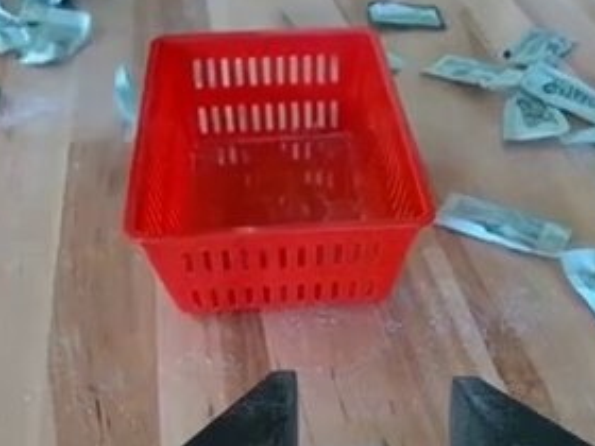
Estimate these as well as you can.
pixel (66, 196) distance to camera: 35.5 centimetres.
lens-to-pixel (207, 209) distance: 34.3 centimetres.
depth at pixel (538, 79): 41.8 centimetres.
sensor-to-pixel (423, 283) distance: 30.4 centimetres.
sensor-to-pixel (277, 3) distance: 52.0 centimetres.
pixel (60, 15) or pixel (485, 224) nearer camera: Pixel (485, 224).
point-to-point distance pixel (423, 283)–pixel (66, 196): 18.4 centimetres.
